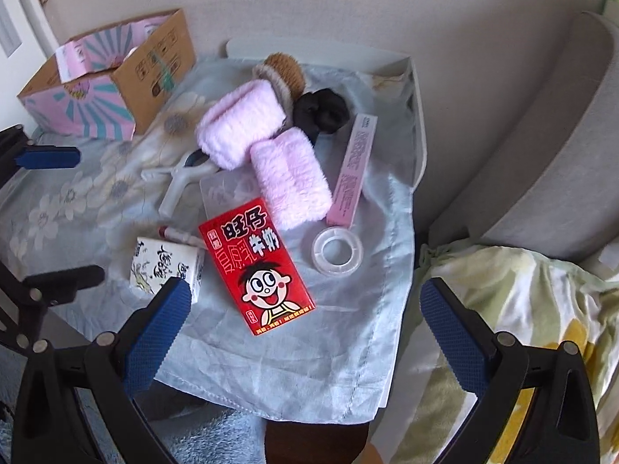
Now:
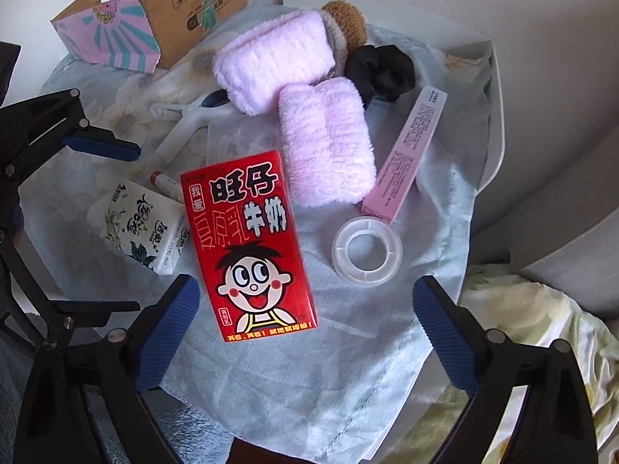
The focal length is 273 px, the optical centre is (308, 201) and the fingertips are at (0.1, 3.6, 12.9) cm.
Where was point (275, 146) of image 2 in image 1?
[254, 190]
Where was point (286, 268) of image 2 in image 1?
[285, 273]
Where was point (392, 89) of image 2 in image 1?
[332, 126]
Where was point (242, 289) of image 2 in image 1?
[259, 293]
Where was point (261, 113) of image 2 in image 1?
[237, 167]
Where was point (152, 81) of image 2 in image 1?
[131, 147]
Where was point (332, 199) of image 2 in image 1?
[303, 220]
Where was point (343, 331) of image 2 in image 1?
[334, 311]
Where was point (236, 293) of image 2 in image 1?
[256, 297]
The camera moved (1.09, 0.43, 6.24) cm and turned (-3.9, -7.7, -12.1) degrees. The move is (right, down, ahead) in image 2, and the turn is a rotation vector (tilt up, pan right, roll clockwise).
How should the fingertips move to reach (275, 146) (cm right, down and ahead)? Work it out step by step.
In image 1: (254, 190)
Lens distortion: small
With the camera's turn undone = (254, 190) rotated by (3.9, 7.7, 12.1) degrees = (296, 165)
Disparity in x = 296 − 275 = 21 px
Pixels from centre = 296 − 308 = -12 px
Depth = (focal length × move right − pixels from centre × move ahead) / disparity = (273 × 1.09 − (-12) × 6.24) / 21 = (297.57 − (-74.88)) / 21 = 372.45 / 21 = 17.7 cm
Right of the camera = (x − centre x) × depth / focal length = (275 − 308) × 17.7 / 273 = -2.1 cm
Down from the camera = (y − centre y) × depth / focal length = (146 − 201) × 17.7 / 273 = -3.6 cm
From the fingertips = (right, down, depth) − fingertips = (-2.1, -3.6, 17.7) − (0.1, 3.6, 12.9) = (-2.2, -7.2, 4.8) cm
Between the fingers? no
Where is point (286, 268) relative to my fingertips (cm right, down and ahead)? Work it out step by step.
In image 1: (285, 273)
Lens distortion: small
With the camera's turn undone = (285, 273) rotated by (3.9, 7.7, 12.1) degrees = (309, 251)
Disparity in x = 309 − 286 = 23 px
Pixels from centre = 309 − 308 = 1 px
Depth = (focal length × move right − pixels from centre × move ahead) / disparity = (273 × 1.09 − 1 × 6.24) / 23 = (297.57 − 6.24) / 23 = 291.33 / 23 = 12.7 cm
Right of the camera = (x − centre x) × depth / focal length = (286 − 308) × 12.7 / 273 = -1.0 cm
Down from the camera = (y − centre y) × depth / focal length = (268 − 201) × 12.7 / 273 = 3.1 cm
From the fingertips = (right, down, depth) − fingertips = (-1.0, 3.1, 12.7) − (0.1, 3.6, 12.9) = (-1.1, -0.5, -0.2) cm
Between the fingers? yes
